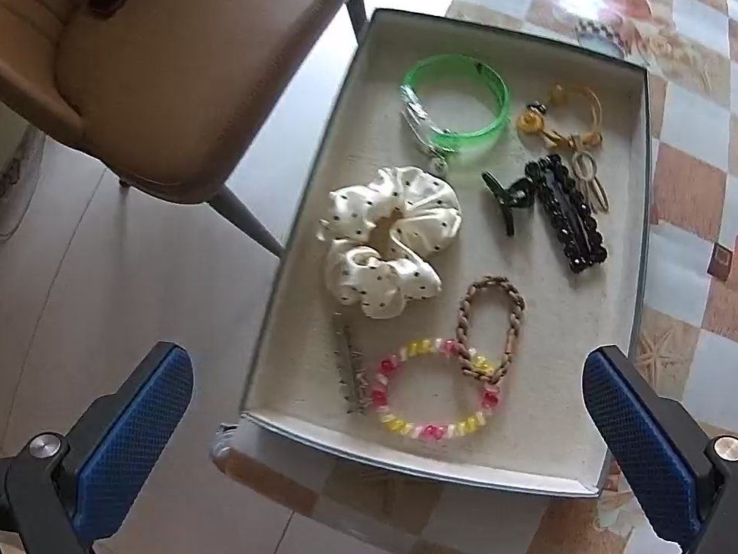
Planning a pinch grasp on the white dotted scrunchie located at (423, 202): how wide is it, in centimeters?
6.8 cm

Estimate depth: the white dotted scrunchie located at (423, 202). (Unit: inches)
11.1 in

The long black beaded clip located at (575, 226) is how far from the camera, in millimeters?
283 mm

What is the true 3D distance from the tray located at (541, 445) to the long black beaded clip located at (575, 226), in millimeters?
140 mm

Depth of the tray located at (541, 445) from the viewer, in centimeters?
24.9 cm

